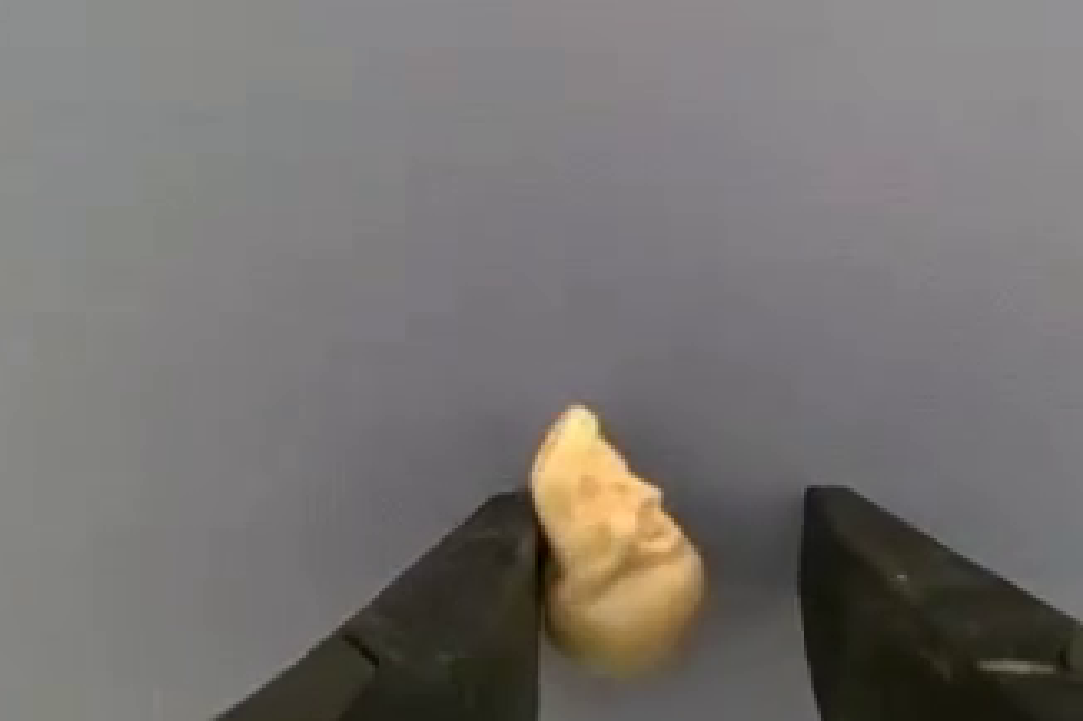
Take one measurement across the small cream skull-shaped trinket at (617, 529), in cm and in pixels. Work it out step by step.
True size: about 2.4 cm
Edges: (604, 426), (635, 673)
Size in pixels = sqrt((635 - 604)^2 + (673 - 426)^2) = 249 px
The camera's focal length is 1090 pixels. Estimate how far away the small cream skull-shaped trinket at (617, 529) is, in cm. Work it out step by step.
Depth = focal length * true size / size in pixels = 1090 * 2.4 / 249 = 10.5 cm
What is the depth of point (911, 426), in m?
0.106
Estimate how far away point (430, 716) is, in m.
0.065
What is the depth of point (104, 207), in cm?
10.5
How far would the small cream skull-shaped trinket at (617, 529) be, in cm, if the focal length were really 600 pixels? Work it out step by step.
Depth = focal length * true size / size in pixels = 600 * 2.4 / 249 = 5.8 cm
